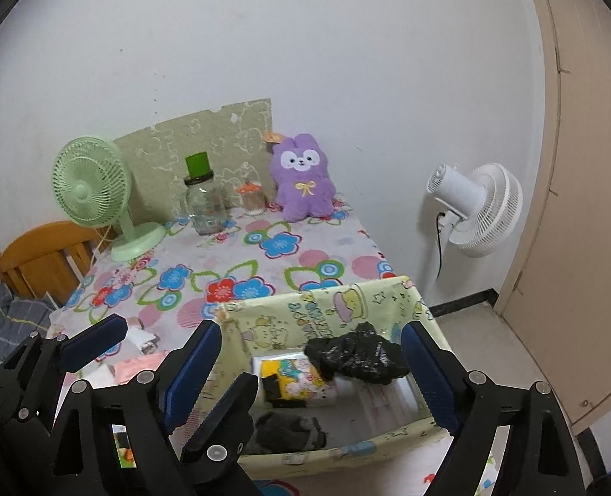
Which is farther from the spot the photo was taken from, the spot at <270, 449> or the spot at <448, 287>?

spot at <448, 287>

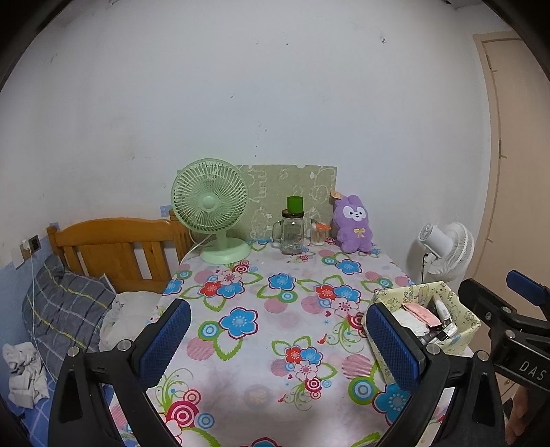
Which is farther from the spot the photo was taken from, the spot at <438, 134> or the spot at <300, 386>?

spot at <438, 134>

